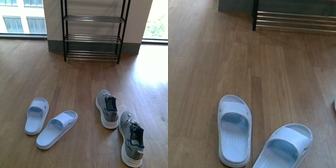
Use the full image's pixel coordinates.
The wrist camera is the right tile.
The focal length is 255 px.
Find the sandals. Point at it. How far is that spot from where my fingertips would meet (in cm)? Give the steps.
Where the fingertips would meet: pixel (242, 108), depth ≈ 10.2 cm
Sandals: pixel (234, 129), depth ≈ 67.3 cm
Ahead = object depth - fingertip depth = 67.3 - 10.2 = 57.1 cm
Right of the fingertips ≈ 2.9 cm
Down from the fingertips ≈ 17.8 cm
Total distance = √(ahead² + right² + down²) = √(57.1² + 2.9² + 17.8²) = 59.9 cm
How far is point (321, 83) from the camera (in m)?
0.89
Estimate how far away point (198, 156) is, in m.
0.66
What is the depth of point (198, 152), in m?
0.67
